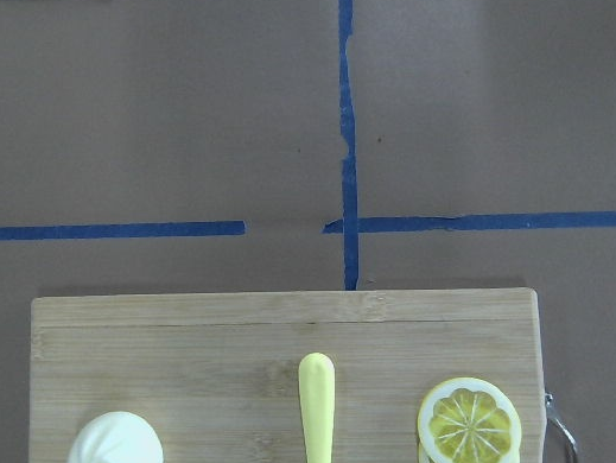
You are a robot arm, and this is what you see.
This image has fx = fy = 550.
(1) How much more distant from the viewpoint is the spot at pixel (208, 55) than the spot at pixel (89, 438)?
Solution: 2.1 inches
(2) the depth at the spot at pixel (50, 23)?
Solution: 15.6 inches
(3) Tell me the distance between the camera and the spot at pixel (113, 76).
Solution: 15.3 inches
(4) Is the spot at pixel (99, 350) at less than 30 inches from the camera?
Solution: yes
